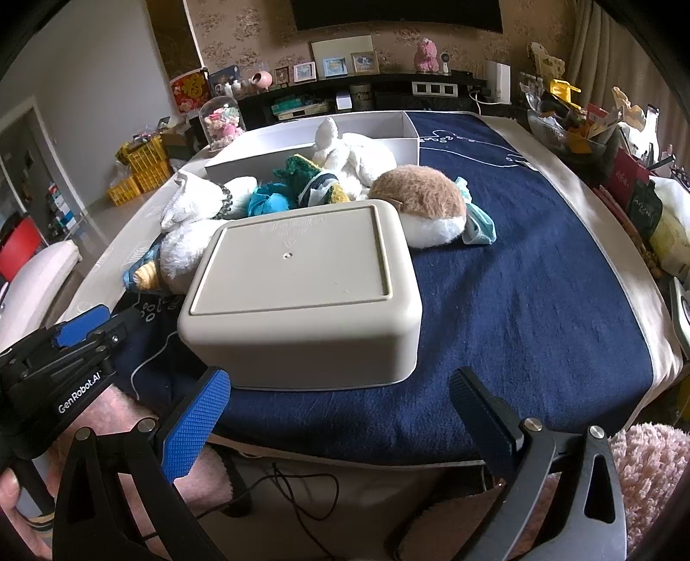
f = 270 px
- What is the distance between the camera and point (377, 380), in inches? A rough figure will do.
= 6
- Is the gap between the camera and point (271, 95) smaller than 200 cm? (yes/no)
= yes
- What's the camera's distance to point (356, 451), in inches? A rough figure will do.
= 5
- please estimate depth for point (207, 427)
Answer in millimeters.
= 83
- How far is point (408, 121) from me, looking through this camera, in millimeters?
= 328
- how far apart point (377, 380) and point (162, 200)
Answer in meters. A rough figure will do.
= 0.52
